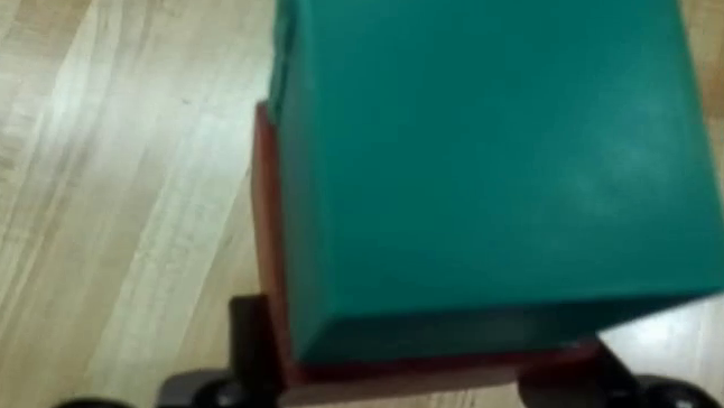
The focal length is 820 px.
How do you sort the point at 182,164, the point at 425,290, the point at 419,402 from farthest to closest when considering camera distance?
the point at 182,164 → the point at 419,402 → the point at 425,290

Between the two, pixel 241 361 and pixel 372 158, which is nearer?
pixel 372 158

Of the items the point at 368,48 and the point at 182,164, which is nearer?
the point at 368,48

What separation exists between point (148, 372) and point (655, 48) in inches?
8.04

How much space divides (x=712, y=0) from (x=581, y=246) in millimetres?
278

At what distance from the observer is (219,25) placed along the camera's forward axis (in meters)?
0.311

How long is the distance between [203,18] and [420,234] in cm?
24.3

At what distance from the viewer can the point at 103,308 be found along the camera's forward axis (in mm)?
265

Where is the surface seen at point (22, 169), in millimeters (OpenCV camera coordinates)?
(-120, -12, 281)

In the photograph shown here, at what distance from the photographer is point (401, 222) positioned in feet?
0.291

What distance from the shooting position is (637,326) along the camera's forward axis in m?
0.283

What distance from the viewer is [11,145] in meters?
0.284

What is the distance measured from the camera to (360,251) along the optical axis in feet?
0.288

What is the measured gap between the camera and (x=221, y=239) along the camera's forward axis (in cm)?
27.9

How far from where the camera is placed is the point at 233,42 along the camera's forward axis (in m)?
0.308

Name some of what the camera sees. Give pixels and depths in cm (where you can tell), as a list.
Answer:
- orange cube [389,385]
- green cube [513,124]: 9.3 cm

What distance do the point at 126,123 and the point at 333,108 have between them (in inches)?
8.57

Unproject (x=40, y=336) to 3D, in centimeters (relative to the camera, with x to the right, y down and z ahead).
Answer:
(-10.6, 4.4, 25.9)
